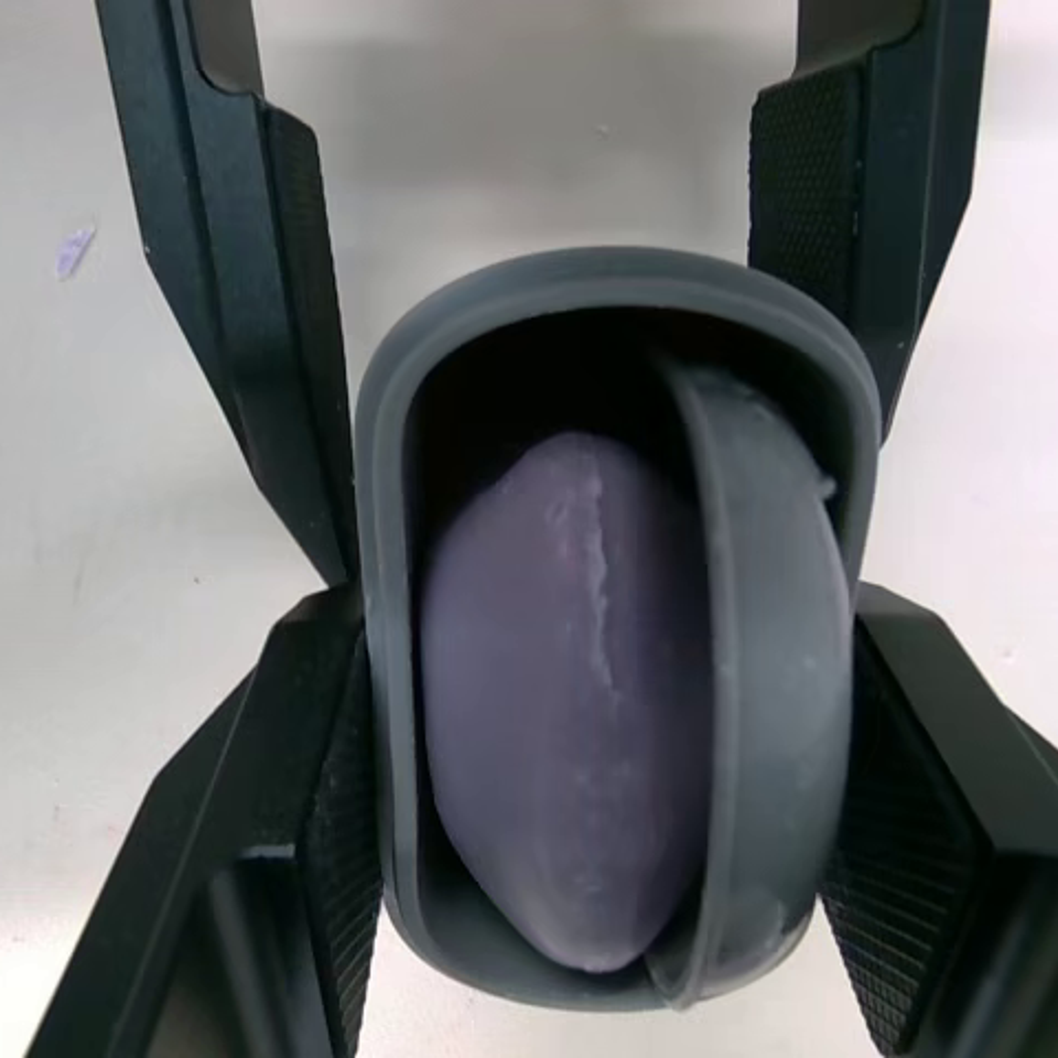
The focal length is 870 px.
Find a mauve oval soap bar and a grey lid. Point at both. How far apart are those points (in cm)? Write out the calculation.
Mauve oval soap bar: at (549, 686), depth ≈ 5.9 cm
Grey lid: at (748, 664), depth ≈ 5.8 cm
Offset across the image ≈ 1.3 cm
Depth offset = 5.9 - 5.8 = 0.1 cm
Distance = sqrt(offset across the image^2 + depth offset^2) = sqrt(1.3^2 + 0.1^2) = 1.3 cm
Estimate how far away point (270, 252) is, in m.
0.082
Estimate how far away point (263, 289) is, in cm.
8.3
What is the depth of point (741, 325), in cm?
7.4
